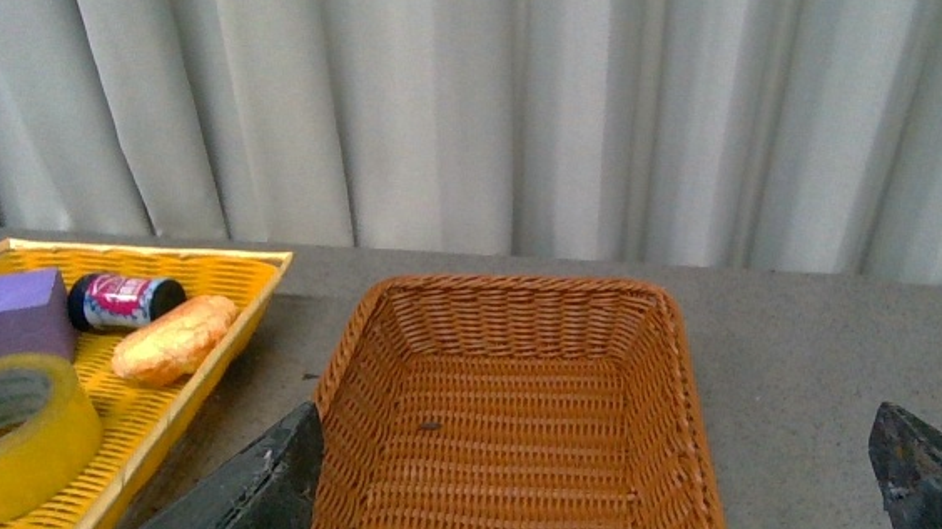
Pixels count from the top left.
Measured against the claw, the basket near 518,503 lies left.
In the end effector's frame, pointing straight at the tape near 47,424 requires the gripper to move down.
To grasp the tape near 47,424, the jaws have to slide left.
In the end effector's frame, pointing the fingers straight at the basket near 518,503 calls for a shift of 1.5 centimeters to the left and 25.9 centimeters down.
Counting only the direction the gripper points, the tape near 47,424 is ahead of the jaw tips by 23.4 centimeters.
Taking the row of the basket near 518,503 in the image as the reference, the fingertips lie above it.
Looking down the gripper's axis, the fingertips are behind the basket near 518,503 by 20.6 centimeters.
